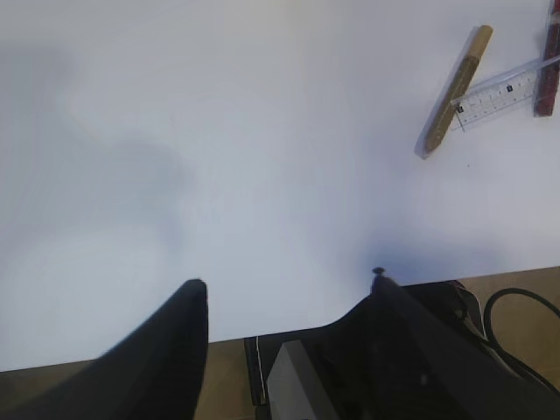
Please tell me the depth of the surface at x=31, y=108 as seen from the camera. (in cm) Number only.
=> 34.7
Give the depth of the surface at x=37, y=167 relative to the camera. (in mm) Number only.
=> 345
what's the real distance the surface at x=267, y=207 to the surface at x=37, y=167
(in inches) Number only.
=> 7.3
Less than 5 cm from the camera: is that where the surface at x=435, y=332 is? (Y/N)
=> N
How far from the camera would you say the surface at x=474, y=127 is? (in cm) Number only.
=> 38.6
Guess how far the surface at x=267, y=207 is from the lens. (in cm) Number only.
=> 36.3
